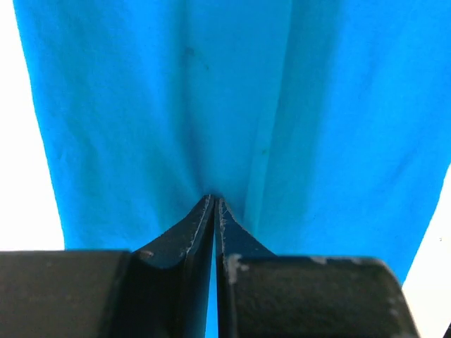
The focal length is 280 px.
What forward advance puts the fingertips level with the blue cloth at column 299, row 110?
About 30 mm
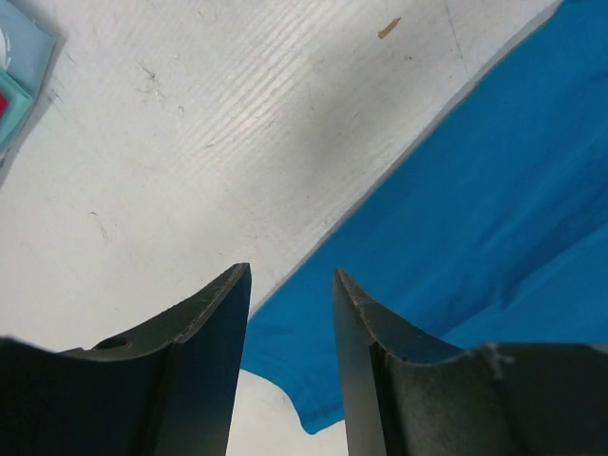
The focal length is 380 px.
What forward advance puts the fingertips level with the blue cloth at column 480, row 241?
About 54 mm
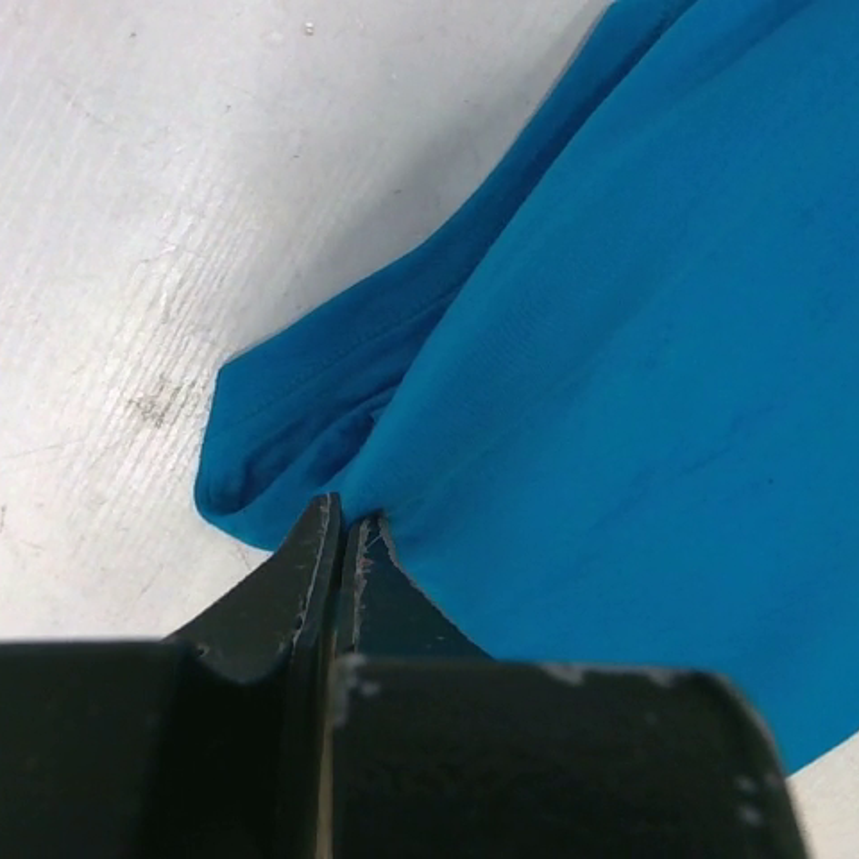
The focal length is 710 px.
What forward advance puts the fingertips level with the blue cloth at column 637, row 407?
About 45 mm
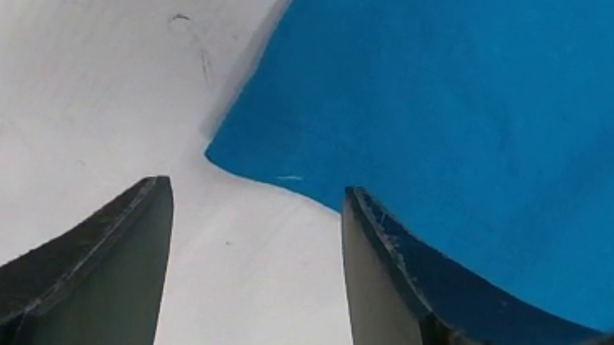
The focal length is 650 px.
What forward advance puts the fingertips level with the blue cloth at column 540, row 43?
About 49 mm
